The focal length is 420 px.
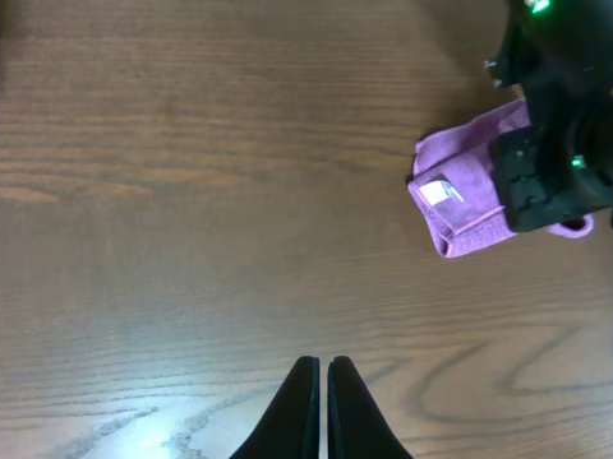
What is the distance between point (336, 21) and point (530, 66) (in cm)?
20.9

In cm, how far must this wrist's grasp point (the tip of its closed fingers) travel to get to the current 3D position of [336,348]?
29.0

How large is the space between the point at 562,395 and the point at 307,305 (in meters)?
0.278

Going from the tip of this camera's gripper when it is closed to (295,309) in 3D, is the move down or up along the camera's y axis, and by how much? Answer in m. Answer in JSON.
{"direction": "down", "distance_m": 0.038}

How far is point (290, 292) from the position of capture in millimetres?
372

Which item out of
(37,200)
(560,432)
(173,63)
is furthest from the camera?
(560,432)

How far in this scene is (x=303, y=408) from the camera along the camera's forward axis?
68 mm

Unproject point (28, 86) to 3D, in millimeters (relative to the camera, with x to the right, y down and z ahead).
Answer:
(-232, -120, 353)

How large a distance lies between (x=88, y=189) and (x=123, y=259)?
0.066m

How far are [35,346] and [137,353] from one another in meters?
0.078

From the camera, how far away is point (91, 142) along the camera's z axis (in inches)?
14.05

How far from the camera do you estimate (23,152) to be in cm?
34.8

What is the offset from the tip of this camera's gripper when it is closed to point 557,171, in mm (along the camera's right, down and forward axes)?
(150, -69, 151)

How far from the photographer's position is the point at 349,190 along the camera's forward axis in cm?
38.9

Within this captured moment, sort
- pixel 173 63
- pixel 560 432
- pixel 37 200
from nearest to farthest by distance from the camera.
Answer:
pixel 37 200
pixel 173 63
pixel 560 432

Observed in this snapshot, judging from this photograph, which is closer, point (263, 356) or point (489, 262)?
point (263, 356)

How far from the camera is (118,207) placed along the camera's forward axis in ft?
1.168

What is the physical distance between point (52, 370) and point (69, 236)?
0.356ft

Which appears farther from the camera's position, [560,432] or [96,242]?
[560,432]

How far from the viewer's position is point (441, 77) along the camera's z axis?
41.5cm

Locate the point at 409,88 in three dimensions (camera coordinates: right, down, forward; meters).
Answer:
(0.102, -0.140, 0.408)

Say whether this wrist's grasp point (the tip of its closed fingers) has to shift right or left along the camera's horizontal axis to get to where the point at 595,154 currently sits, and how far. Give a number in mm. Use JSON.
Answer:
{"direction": "right", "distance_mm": 145}

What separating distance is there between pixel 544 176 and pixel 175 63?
0.314 meters

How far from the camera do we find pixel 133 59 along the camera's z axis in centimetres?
36.8

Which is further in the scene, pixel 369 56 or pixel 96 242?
pixel 369 56

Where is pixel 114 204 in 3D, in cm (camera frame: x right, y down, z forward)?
(-16.2, -2.1, 35.6)

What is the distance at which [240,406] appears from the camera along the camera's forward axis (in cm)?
35.8
